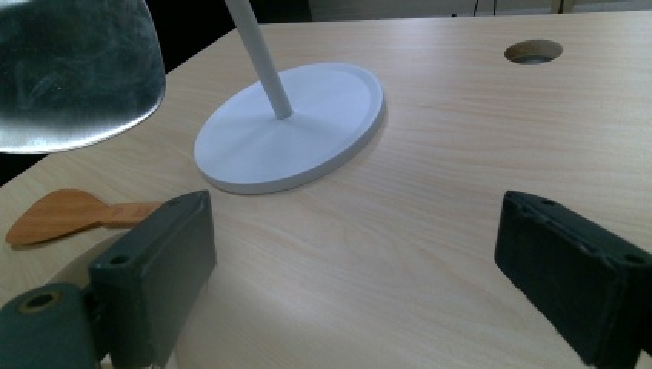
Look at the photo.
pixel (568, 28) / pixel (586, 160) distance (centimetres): 19.4
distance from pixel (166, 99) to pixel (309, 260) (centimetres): 39.5
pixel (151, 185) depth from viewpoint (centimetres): 34.7
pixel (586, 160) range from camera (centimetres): 22.1
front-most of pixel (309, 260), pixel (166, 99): pixel (309, 260)
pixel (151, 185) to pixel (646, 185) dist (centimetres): 40.1
